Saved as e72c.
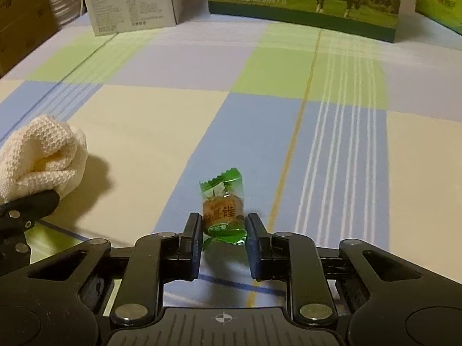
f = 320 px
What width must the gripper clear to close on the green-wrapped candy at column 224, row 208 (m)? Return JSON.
{"answer_m": 0.020}

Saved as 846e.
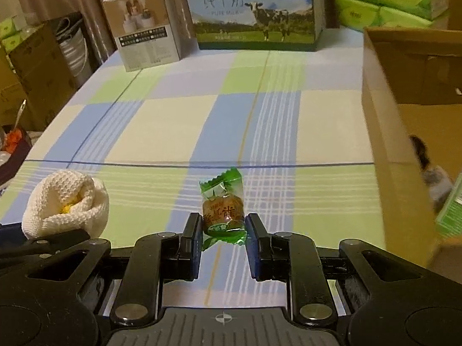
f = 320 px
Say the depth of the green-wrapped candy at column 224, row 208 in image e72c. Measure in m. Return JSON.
{"answer_m": 0.145}

